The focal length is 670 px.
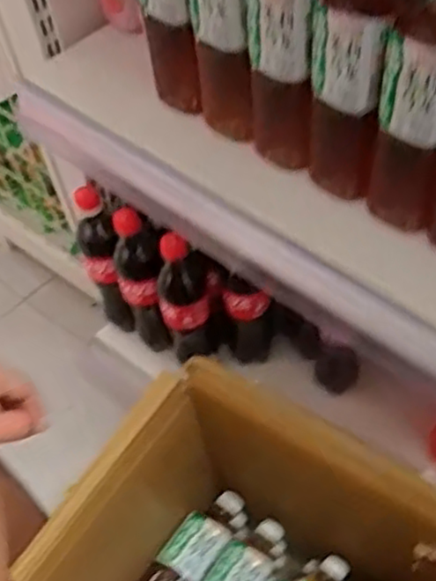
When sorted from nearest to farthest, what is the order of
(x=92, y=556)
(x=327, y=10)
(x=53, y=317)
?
(x=327, y=10), (x=92, y=556), (x=53, y=317)

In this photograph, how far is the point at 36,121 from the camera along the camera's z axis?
735mm

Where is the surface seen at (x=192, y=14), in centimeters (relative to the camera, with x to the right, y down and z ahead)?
(-1.7, -22.2, 60.8)

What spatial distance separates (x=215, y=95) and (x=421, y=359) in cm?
31.4

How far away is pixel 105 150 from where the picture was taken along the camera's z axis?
0.699 m

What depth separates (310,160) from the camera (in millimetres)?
611

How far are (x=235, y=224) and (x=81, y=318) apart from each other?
0.654 metres

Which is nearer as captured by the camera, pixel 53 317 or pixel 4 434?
pixel 4 434

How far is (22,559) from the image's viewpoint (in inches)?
21.50

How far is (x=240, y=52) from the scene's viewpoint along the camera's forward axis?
0.596 meters

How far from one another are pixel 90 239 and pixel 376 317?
0.471 m

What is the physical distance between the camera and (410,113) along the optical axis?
488 millimetres

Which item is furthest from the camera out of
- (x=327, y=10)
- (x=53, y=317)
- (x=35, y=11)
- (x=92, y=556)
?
(x=53, y=317)

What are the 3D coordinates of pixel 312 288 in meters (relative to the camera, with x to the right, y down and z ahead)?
(0.081, 0.000, 0.577)

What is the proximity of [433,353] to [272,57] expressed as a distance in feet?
0.856

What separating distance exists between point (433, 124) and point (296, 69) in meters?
0.124

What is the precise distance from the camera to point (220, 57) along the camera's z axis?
62.5 cm

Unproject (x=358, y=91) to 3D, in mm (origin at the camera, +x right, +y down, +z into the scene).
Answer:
(104, -142, 513)

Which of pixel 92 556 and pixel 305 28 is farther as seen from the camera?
pixel 92 556

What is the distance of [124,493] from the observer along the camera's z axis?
0.677 metres

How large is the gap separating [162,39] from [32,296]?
717 millimetres

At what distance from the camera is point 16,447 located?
106.6 centimetres

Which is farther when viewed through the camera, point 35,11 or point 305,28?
point 35,11
